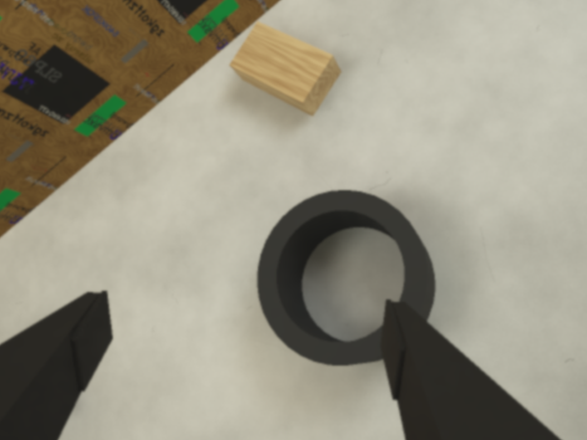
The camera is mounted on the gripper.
### How far away from the viewer does the point at (547, 397) sit?
About 11.5 inches from the camera.

### How far away from the viewer does the block at (285, 68) sit?
About 14.6 inches from the camera.

### How far away from the viewer does the point at (294, 35) sit?
About 15.9 inches from the camera.

### How far away from the viewer does the point at (367, 264) sit?
About 13.6 inches from the camera.

### How far away from the viewer does the point at (343, 37) sit?
About 15.3 inches from the camera.

### How far away from the viewer does the point at (394, 166) sit?
About 13.9 inches from the camera.

